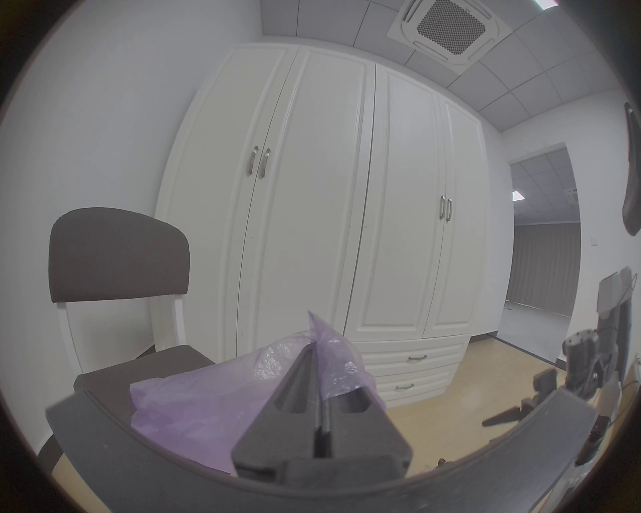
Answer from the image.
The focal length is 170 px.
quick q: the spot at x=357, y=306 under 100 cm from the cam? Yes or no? Yes.
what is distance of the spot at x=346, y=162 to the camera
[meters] 0.588 m from the camera.
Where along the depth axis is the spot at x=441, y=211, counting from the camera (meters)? The depth is 0.661 m.
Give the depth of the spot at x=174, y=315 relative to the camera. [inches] Looks like 16.3 in.
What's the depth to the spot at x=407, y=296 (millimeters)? The camera is 663 mm from the spot at x=407, y=296.
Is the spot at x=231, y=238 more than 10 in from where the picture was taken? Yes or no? Yes.
